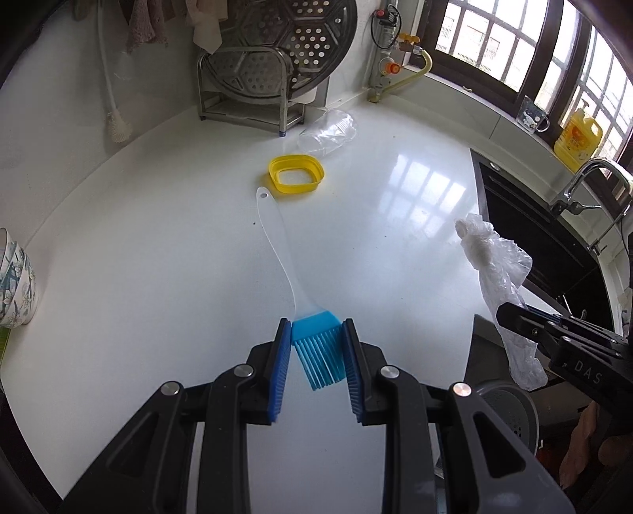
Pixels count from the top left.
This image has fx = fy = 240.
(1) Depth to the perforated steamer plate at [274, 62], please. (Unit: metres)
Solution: about 0.286m
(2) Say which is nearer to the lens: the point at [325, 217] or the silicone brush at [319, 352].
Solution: the silicone brush at [319, 352]
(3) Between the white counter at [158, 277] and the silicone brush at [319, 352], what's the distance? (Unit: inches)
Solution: about 7.6in
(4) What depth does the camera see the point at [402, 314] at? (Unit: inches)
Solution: about 8.9in
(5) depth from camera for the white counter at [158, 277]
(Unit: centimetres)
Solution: about 21.4cm
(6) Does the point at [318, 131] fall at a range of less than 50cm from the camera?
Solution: yep
